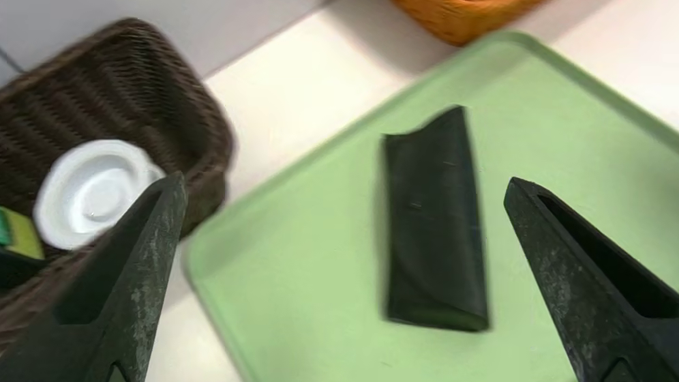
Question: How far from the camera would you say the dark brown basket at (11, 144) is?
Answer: 37.2cm

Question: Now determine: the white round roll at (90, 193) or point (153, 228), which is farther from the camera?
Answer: the white round roll at (90, 193)

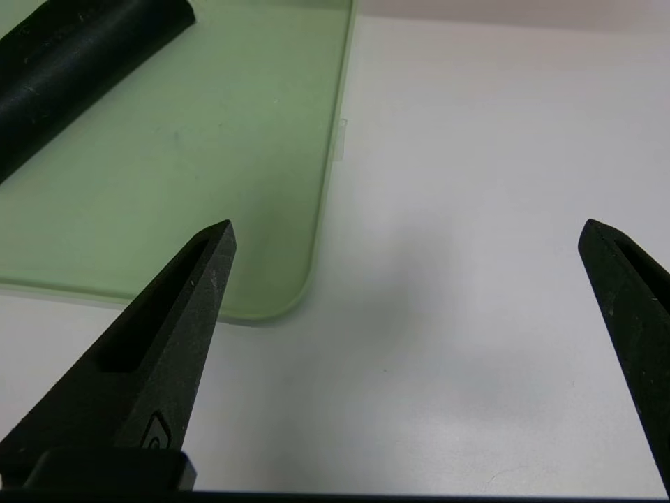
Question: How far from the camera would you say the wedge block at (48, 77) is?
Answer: 29.0cm

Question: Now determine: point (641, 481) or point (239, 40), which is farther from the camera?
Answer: point (239, 40)

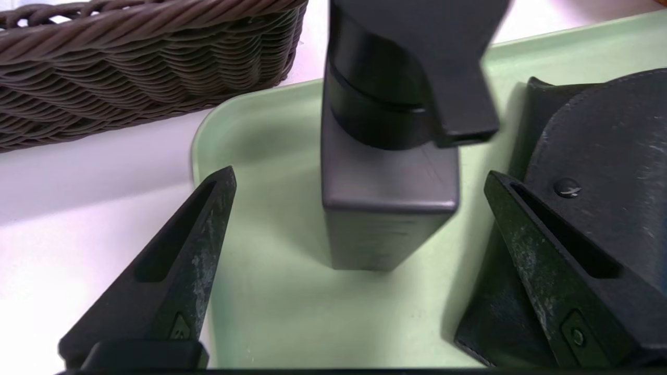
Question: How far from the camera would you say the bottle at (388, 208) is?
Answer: 7.9cm

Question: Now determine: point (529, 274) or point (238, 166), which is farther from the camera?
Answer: point (238, 166)

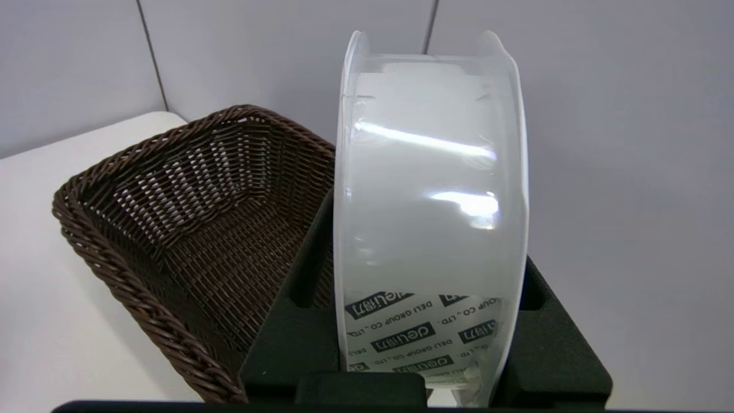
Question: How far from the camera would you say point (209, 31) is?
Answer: 39.1cm

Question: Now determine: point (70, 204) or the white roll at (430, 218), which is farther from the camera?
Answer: point (70, 204)

